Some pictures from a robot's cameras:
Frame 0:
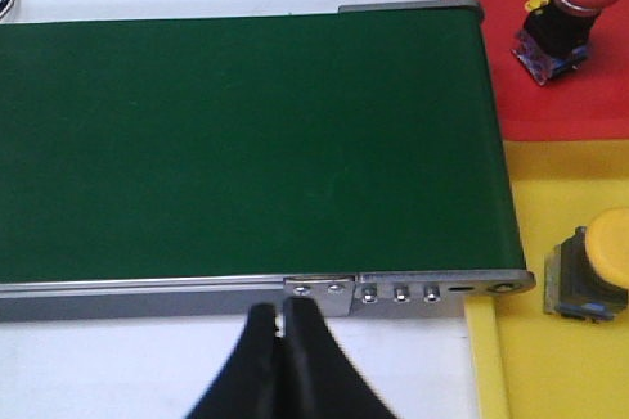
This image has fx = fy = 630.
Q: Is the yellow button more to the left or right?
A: Right.
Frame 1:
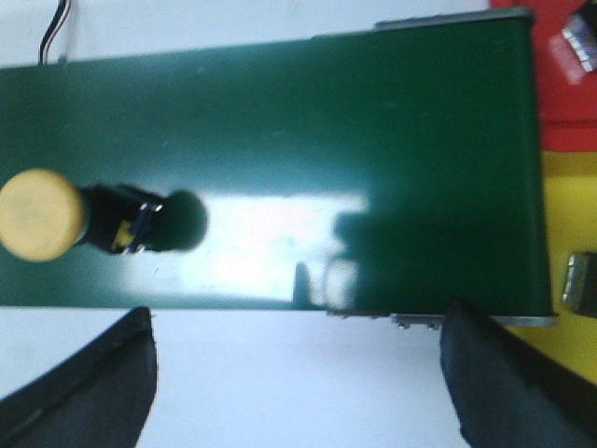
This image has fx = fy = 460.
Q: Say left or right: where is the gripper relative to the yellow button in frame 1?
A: Right.
